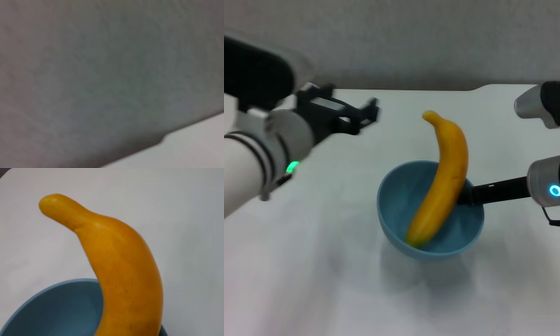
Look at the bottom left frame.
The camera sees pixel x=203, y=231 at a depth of 12.8 inches.
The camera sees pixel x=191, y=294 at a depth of 11.0 inches.
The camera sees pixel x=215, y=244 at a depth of 12.1 inches.
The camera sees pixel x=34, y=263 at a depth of 15.5 inches.
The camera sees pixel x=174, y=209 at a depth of 14.4 inches.
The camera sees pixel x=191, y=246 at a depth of 12.5 inches.
